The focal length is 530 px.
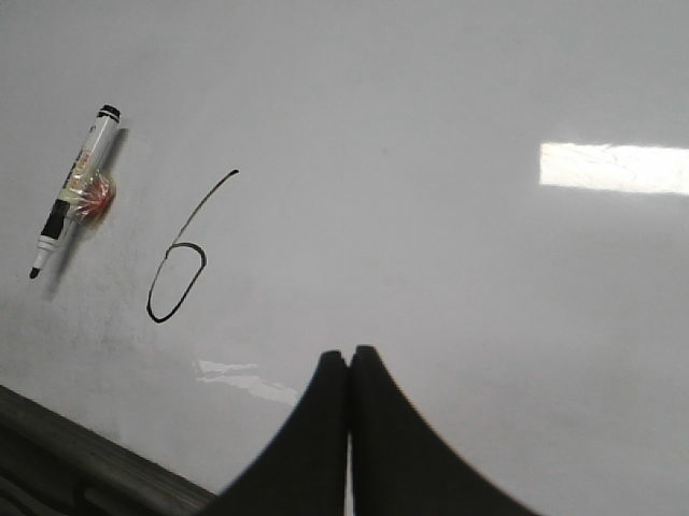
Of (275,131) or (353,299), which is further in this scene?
(275,131)

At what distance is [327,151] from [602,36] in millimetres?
161

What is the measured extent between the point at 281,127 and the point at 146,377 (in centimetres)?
18.1

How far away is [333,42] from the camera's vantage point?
0.355 m

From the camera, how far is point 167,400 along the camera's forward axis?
1.040 ft

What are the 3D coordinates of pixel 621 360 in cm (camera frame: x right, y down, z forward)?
(11.3, 4.7, 22.0)

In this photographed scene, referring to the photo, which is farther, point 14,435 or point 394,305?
point 14,435

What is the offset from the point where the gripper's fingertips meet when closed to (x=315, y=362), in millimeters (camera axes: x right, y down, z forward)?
(-18, 30, 165)

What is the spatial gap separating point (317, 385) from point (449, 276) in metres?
0.179

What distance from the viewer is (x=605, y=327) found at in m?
0.227

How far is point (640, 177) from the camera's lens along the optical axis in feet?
0.792

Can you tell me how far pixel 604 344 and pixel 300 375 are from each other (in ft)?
0.489

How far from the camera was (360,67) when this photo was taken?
1.109ft

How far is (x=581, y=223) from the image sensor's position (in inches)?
9.69

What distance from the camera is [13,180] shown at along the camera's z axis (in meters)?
0.462

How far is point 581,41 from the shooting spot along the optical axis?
0.907 ft

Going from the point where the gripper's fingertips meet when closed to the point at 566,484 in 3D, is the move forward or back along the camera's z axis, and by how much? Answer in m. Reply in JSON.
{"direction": "forward", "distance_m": 0.096}

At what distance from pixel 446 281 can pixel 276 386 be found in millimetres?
109

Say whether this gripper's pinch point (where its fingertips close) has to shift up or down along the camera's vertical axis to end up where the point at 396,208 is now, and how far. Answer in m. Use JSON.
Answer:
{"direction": "up", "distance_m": 0.053}

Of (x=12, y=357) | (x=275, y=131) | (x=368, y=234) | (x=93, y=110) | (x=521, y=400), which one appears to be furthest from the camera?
(x=93, y=110)

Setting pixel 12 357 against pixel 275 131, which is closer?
pixel 275 131

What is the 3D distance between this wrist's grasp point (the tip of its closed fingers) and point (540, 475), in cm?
14.3

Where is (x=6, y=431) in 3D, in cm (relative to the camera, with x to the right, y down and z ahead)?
(-23.5, 12.7, 36.5)

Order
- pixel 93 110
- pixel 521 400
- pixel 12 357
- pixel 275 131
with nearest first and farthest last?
pixel 521 400 < pixel 275 131 < pixel 12 357 < pixel 93 110

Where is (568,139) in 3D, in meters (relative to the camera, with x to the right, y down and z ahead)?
(0.109, -0.053, 0.262)

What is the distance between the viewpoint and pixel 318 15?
36.9 centimetres

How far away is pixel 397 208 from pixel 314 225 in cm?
5.2
